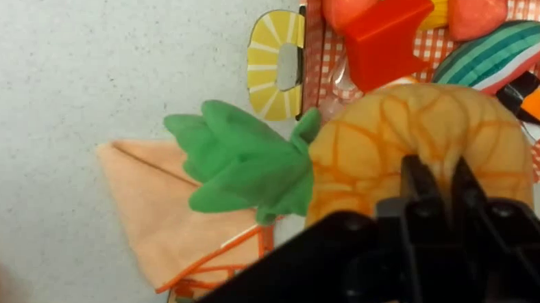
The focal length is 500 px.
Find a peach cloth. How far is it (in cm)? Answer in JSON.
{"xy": [181, 240], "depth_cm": 46.8}
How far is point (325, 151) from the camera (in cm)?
17.9
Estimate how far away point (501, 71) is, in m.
0.430
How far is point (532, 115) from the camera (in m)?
0.443
